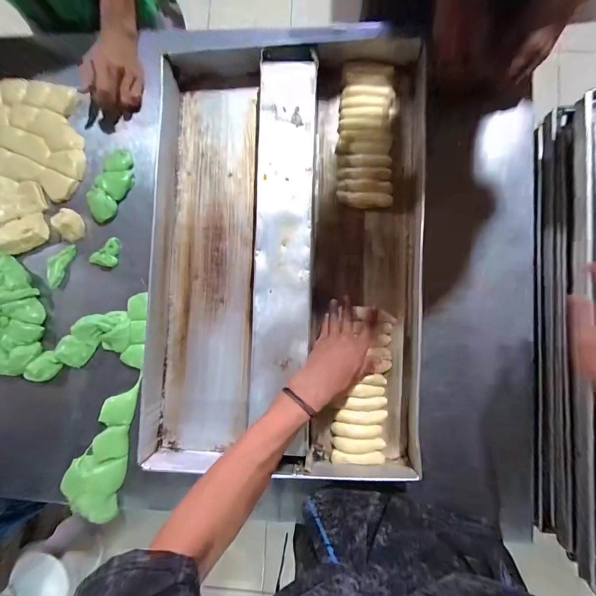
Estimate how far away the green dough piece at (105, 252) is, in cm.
59.5
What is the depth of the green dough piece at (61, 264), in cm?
59.4
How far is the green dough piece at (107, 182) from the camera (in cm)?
59.3
